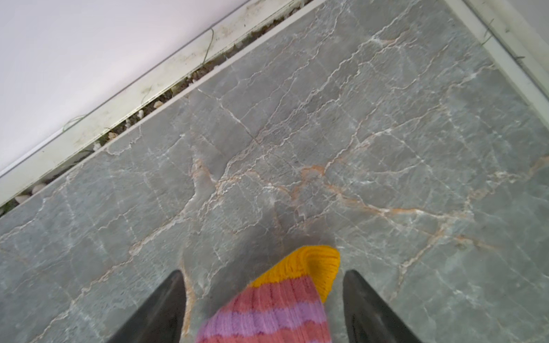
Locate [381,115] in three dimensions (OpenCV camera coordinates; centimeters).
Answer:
(6.3, -3.2, 14.0)

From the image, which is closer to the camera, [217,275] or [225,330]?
[225,330]

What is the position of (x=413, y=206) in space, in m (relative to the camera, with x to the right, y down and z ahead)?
(0.076, 0.017, 0.135)

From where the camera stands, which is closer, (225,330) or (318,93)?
(225,330)

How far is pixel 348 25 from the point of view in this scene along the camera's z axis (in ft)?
0.477

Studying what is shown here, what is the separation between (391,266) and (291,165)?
0.243 feet

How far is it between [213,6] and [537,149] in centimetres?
19.8

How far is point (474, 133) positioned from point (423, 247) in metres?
0.065

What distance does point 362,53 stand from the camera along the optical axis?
143mm

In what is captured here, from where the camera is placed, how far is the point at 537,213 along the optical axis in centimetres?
12.9

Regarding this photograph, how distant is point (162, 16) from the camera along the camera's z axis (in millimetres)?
128

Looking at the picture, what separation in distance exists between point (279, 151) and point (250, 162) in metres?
0.019

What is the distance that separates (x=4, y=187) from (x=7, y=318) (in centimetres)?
8.6

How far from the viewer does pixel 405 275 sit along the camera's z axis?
5.27 inches

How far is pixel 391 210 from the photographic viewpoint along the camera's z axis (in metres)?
0.137

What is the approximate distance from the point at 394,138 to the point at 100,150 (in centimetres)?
19.6

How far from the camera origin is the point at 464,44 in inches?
5.41

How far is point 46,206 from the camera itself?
0.163 m

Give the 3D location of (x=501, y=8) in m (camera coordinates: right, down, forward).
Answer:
(0.131, -0.089, 0.137)

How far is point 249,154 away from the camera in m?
0.148
